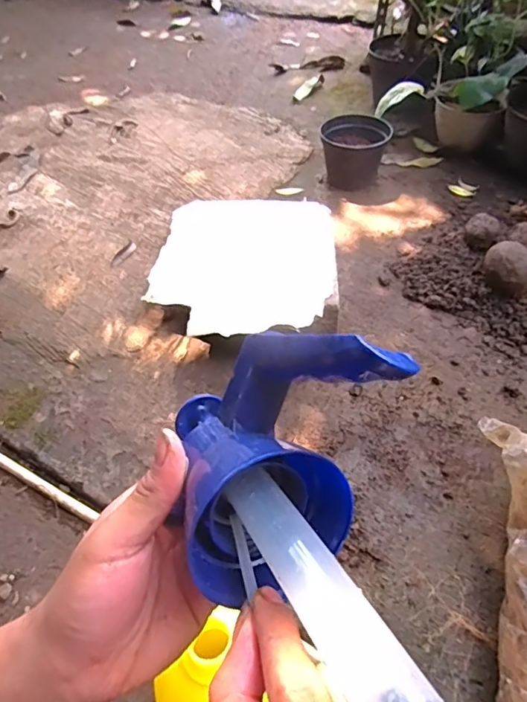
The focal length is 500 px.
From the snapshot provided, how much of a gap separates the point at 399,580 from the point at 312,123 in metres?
1.41

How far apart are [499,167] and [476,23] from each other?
1.375 ft

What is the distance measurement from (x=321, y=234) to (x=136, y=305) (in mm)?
419

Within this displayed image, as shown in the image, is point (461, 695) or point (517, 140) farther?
point (517, 140)

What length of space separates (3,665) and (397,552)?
56.7 centimetres

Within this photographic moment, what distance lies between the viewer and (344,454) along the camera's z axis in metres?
0.80

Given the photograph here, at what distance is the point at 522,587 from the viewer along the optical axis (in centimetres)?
57.8

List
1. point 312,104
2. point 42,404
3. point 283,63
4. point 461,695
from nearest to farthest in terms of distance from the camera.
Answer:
1. point 461,695
2. point 42,404
3. point 312,104
4. point 283,63

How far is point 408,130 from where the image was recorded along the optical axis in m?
1.52

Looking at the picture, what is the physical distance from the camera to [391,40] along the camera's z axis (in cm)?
158.5

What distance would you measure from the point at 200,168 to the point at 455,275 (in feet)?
2.65

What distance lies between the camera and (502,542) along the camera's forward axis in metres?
0.70

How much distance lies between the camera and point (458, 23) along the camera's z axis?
1504 millimetres

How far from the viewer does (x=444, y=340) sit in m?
0.95

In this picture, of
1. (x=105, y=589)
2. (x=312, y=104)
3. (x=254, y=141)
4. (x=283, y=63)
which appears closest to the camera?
(x=105, y=589)

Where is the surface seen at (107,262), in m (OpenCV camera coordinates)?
(-0.362, -0.205, 1.161)

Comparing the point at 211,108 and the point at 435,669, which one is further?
the point at 211,108

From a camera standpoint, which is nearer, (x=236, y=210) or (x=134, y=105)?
(x=236, y=210)

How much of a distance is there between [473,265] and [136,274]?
72.4 centimetres

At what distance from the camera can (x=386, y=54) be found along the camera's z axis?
5.239 feet

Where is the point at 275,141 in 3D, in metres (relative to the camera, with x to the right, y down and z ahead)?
(0.035, -0.634, 1.511)

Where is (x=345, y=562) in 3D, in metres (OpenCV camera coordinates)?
(0.113, 0.294, 0.693)

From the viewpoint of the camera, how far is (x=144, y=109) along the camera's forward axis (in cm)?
174.6
